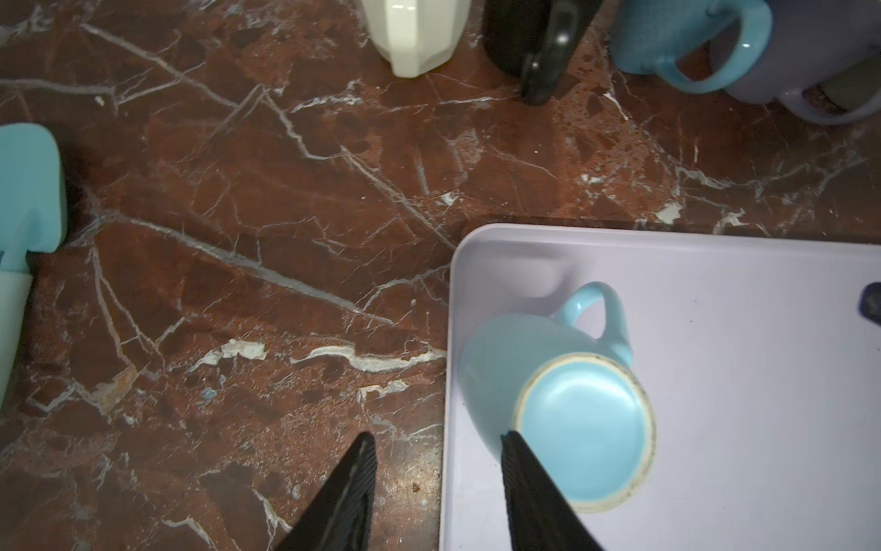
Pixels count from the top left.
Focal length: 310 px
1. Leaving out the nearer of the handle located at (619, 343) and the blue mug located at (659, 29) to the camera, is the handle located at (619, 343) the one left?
No.
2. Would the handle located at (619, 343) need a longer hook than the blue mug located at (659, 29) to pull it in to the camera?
No.
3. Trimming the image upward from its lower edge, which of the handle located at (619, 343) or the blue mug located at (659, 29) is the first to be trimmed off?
The handle.
